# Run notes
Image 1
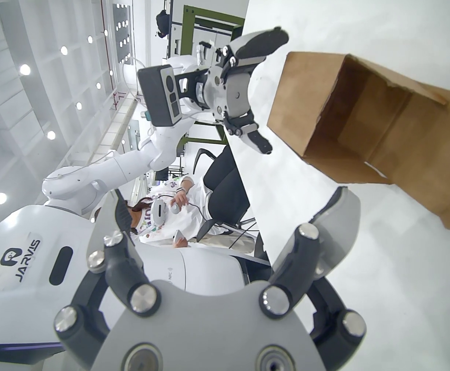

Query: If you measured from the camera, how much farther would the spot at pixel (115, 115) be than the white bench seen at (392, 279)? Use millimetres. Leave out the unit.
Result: 5277
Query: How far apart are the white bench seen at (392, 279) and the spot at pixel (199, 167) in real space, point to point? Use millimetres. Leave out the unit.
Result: 1076
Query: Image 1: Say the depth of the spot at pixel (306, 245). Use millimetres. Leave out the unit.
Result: 75
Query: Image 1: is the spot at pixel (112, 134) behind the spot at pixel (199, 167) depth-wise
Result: yes
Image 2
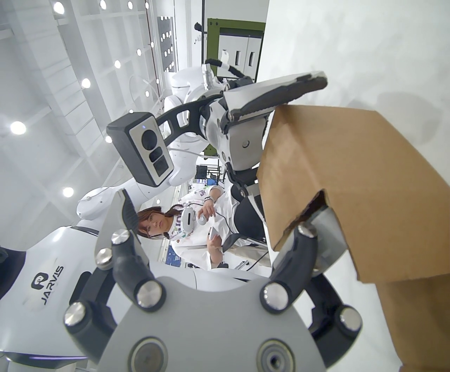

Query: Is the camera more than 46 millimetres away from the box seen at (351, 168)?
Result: yes
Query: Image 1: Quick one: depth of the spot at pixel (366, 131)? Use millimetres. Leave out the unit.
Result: 171
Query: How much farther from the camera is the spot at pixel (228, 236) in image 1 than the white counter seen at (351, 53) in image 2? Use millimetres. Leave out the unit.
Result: 895
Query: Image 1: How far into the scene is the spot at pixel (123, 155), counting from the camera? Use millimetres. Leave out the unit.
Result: 516
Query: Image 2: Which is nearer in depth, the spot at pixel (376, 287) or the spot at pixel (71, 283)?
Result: spot at pixel (376, 287)
